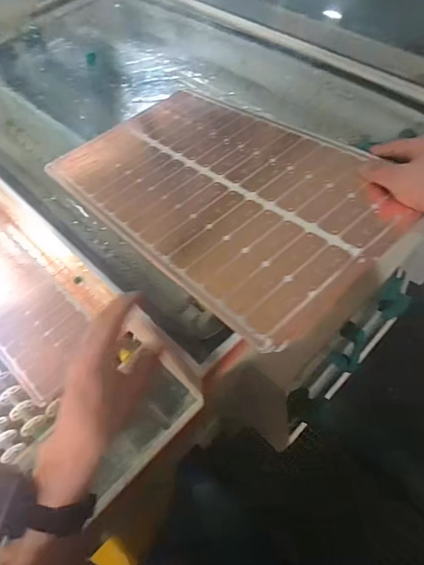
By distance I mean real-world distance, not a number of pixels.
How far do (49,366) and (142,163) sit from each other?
0.363m

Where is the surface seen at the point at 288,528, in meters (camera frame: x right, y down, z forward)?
(0.268, 0.868, 1.253)

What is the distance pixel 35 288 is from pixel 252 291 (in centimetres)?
46.7

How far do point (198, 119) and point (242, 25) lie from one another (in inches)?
14.05

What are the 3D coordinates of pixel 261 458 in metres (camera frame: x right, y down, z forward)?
(0.179, 0.653, 1.314)

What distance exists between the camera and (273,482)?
1.305 metres

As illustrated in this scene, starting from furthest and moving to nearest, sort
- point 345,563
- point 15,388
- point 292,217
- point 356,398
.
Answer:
1. point 356,398
2. point 345,563
3. point 15,388
4. point 292,217

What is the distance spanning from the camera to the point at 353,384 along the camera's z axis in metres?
1.508

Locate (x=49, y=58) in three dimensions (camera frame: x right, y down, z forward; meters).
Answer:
(-0.381, -0.522, 0.832)

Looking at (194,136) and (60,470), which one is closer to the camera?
(60,470)

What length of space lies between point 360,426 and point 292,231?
1.347 meters

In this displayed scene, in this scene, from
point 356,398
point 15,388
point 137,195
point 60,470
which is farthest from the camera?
point 356,398

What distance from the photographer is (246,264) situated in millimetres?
401

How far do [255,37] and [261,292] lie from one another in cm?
67.4

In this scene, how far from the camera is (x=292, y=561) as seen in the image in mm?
1218

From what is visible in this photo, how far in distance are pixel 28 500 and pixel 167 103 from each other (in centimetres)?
62.9

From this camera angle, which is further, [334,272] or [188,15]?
[188,15]

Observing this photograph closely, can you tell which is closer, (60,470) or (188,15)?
(60,470)

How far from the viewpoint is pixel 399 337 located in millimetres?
1344

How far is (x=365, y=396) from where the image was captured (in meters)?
1.463

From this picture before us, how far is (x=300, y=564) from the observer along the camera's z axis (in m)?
1.214

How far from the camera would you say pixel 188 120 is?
61.0 centimetres

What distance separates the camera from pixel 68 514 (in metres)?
0.324
